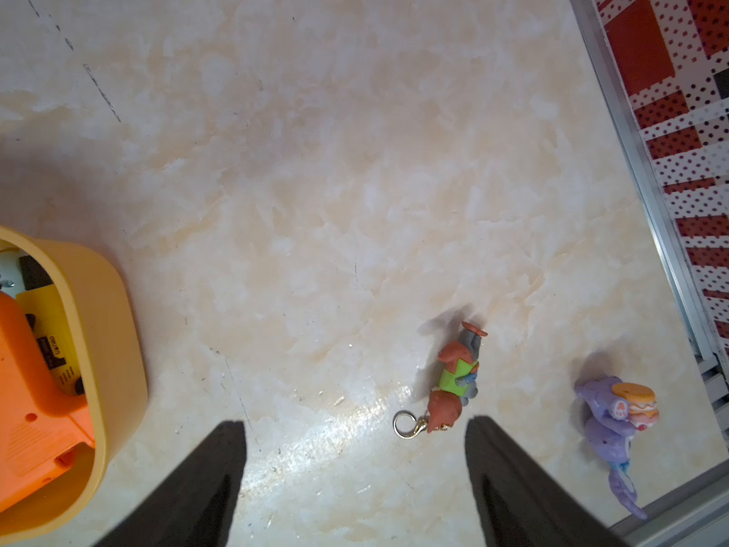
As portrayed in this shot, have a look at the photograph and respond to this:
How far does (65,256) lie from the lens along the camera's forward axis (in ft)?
0.571

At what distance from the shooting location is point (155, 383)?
23.3cm

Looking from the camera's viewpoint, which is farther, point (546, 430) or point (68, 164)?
point (546, 430)

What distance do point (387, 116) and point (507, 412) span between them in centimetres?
25.3

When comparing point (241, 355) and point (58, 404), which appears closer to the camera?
point (58, 404)

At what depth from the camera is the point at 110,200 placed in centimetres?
21.9

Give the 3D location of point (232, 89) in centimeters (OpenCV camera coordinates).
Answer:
(-10.0, -12.9, 22.4)

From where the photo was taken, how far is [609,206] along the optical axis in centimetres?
27.0

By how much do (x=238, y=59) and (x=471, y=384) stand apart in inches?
11.56

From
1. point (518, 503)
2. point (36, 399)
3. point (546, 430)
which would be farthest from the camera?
point (546, 430)

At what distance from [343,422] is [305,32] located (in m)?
0.288

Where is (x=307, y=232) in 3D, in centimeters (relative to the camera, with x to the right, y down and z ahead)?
(-4.6, -3.0, 23.9)

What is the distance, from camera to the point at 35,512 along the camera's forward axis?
0.566ft

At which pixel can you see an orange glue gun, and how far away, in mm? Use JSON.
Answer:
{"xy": [6, 379], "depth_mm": 162}

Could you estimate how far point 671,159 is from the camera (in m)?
0.307

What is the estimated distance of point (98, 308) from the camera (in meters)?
0.187

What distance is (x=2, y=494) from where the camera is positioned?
16.9cm

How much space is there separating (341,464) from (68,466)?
0.184 meters
